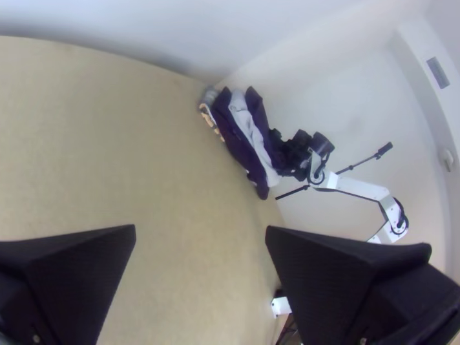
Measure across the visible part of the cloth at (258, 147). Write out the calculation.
Real size ~ 28.9 cm
Edges: (231, 92), (276, 184)
Size in pixels = sqrt((276 - 231)**2 + (184 - 92)**2) = 102 px
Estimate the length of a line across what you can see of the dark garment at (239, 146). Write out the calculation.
Real size ~ 32.3 cm
Edges: (217, 95), (263, 199)
Size in pixels = sqrt((263 - 217)**2 + (199 - 95)**2) = 114 px
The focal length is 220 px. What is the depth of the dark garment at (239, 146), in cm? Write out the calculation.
Depth = focal length * real size / size in pixels = 220 * 32.3 / 114 = 62.3 cm
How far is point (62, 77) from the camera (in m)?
0.276
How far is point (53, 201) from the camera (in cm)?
21.3
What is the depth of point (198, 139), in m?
0.507
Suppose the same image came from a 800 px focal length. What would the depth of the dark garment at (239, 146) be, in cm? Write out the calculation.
Depth = focal length * real size / size in pixels = 800 * 32.3 / 114 = 226.7 cm
